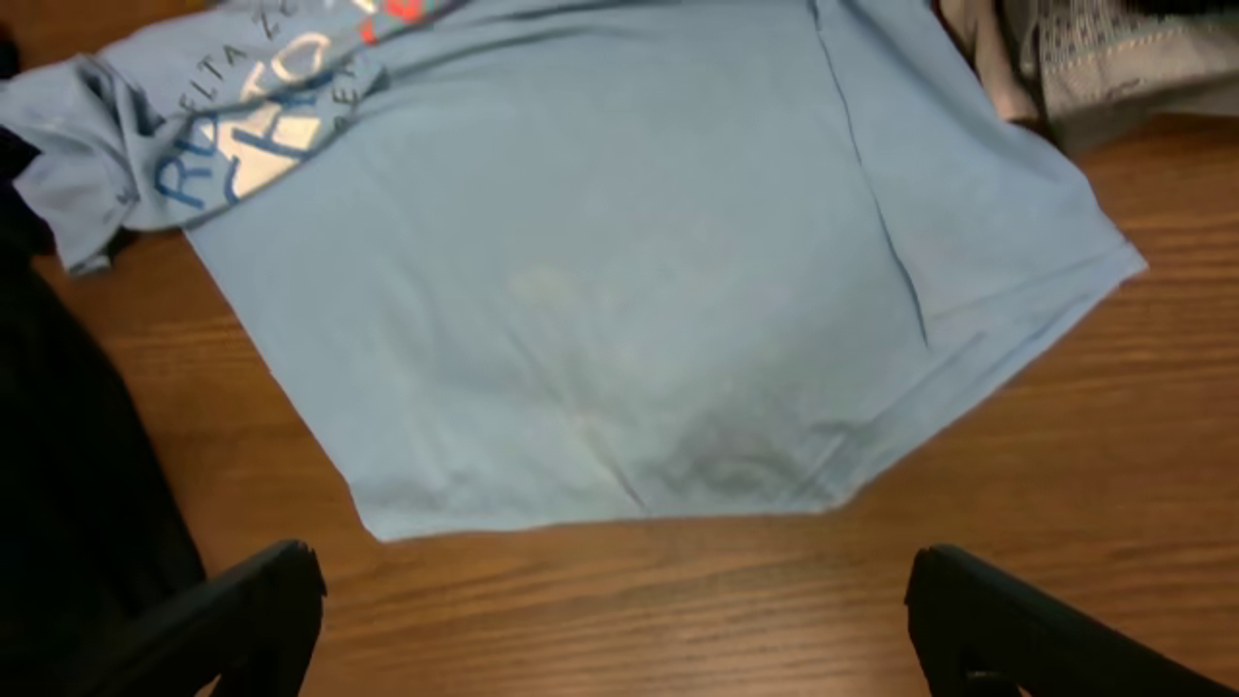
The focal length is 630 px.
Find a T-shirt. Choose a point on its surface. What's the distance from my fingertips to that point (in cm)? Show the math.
Where the fingertips would meet: pixel (612, 576), depth: about 9.5 cm
T-shirt: pixel (655, 248), depth: about 35.9 cm
Forward = object depth - fingertip depth = 35.9 - 9.5 = 26.4 cm
Right of the fingertips: about 2.4 cm
Down from the fingertips: about -9.0 cm
Straight-line distance = sqrt(forward^2 + right^2 + down^2) = sqrt(26.4^2 + 2.4^2 + (-9.0)^2) = 28.0 cm
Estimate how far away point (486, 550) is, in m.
0.379
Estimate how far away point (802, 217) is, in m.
0.344
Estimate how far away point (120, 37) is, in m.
0.427
